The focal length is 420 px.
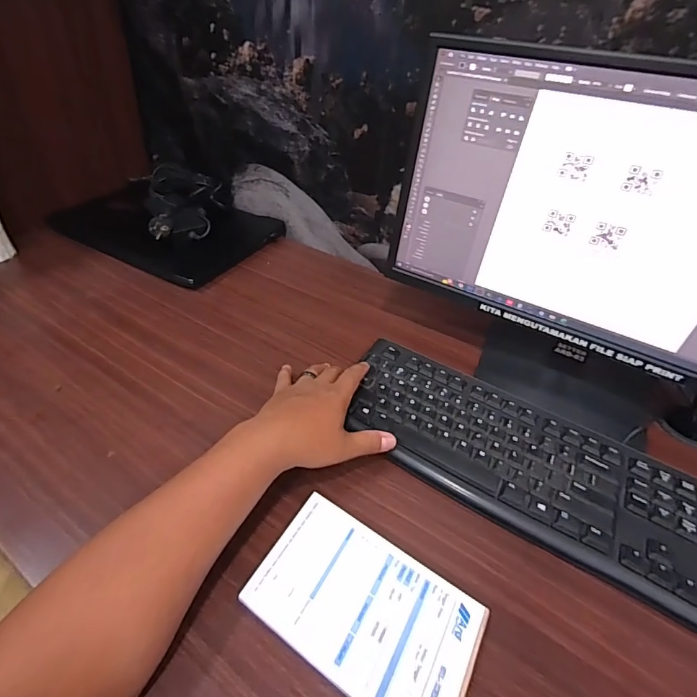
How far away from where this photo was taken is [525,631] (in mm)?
366

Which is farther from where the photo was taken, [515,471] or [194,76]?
[194,76]

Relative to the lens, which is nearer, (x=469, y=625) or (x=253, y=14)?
(x=469, y=625)

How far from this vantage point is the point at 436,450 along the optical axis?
46.1 centimetres

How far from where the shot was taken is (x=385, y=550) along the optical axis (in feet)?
1.297

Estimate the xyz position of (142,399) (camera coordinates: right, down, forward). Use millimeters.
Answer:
(-245, 57, 494)

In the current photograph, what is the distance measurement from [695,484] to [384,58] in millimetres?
612

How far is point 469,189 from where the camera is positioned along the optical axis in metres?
0.476

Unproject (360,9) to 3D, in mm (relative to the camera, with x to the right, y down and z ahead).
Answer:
(16, -463, 524)

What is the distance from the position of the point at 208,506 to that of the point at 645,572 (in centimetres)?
36.3

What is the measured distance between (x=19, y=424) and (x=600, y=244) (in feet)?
2.126

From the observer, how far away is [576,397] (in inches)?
22.04

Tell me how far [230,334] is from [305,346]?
105mm

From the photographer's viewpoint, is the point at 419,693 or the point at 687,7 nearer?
the point at 419,693

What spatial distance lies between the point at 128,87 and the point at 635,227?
2.995 feet

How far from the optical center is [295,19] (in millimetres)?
572

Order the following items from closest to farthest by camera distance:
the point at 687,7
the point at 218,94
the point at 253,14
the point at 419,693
the point at 419,693 < the point at 687,7 < the point at 253,14 < the point at 218,94

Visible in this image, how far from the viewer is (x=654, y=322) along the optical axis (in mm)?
470

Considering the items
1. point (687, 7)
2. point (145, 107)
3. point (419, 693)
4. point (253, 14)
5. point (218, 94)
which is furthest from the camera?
point (145, 107)

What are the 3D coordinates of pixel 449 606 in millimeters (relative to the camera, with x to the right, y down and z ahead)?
(77, 199, 370)

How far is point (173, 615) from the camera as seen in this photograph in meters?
0.314

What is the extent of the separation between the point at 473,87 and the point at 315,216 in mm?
399

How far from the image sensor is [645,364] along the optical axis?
49.7 cm
